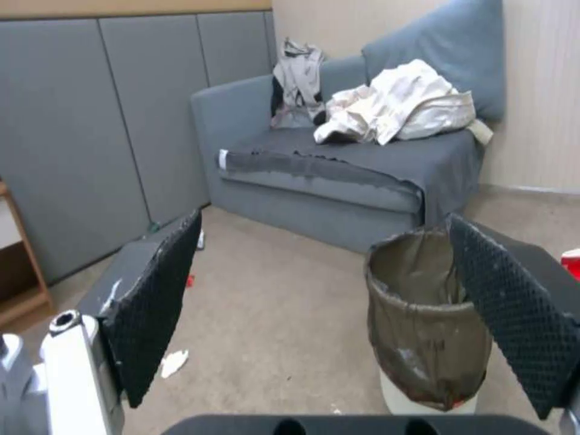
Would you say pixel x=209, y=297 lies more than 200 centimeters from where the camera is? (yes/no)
no
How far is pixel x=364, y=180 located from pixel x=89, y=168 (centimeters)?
about 142.7 centimeters
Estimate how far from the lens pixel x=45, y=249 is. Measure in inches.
about 58.4 inches
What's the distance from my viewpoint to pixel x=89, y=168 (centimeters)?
about 156.5 centimeters
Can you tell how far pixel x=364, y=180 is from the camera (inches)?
about 41.5 inches
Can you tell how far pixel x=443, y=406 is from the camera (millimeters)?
about 522 millimeters
